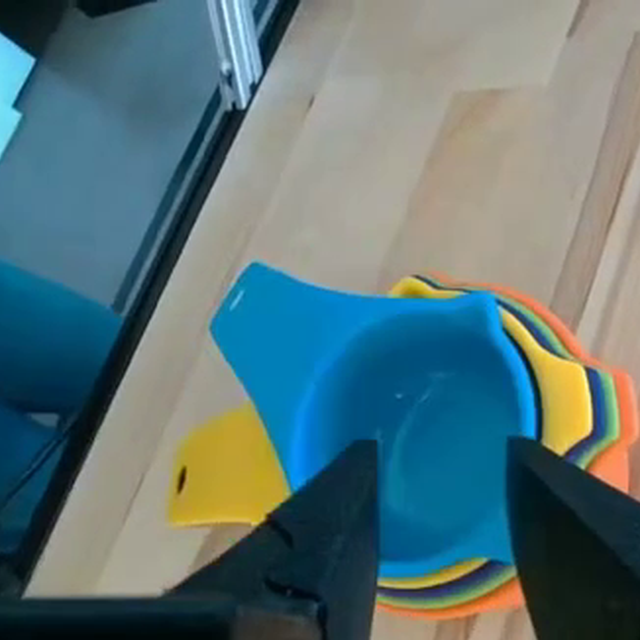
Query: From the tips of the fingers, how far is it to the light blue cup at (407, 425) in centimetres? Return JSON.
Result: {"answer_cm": 6.5}
